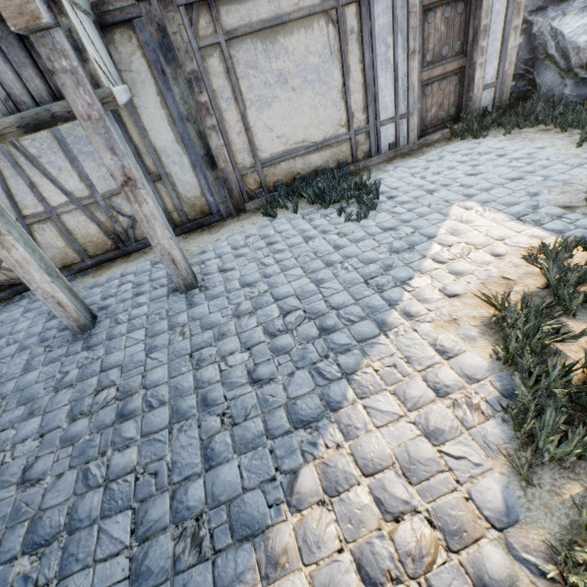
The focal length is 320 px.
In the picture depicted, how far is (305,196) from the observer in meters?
5.26

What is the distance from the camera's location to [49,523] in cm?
224

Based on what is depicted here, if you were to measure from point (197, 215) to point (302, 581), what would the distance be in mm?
5079

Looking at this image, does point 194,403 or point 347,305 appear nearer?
point 194,403

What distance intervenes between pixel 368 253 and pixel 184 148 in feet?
10.9

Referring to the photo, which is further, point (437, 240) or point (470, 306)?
point (437, 240)

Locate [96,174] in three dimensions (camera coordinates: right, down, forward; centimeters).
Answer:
(-296, -178, 467)

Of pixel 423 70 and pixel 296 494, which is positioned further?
pixel 423 70

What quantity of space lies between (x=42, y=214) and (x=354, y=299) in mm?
4802

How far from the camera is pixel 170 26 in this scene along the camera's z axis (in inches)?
160

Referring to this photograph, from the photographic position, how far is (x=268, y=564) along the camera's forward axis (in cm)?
179

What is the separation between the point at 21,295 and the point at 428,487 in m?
6.36

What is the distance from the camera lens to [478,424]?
2105 mm

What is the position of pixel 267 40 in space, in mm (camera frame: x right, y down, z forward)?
(-377, -3634, 4492)

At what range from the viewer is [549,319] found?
2.59 meters

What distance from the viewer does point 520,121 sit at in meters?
5.62

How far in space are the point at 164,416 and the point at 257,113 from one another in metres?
4.53

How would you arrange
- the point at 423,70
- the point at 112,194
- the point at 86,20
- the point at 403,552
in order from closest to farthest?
the point at 403,552 → the point at 86,20 → the point at 112,194 → the point at 423,70

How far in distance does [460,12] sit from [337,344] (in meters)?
6.10

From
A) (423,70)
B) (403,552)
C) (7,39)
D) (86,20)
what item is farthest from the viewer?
(423,70)

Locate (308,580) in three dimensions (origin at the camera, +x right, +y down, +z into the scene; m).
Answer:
(0.08, 1.54, 1.71)

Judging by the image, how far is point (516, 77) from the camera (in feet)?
22.1

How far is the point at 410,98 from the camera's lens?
18.2ft
